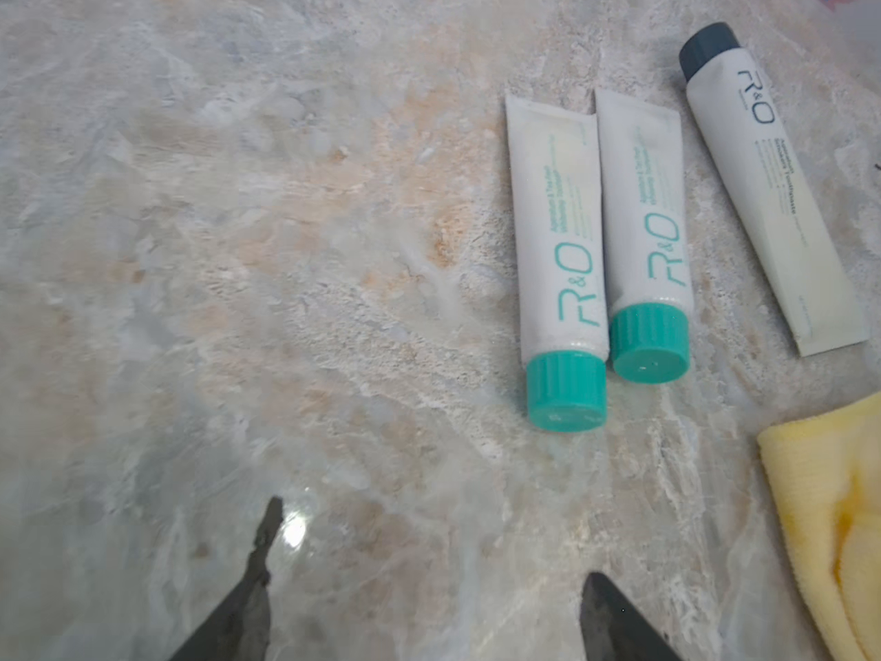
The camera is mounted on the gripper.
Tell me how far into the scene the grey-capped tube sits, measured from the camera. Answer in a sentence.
It's 23.0 cm away.

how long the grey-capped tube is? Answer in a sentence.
I'd put the grey-capped tube at 17.4 cm.

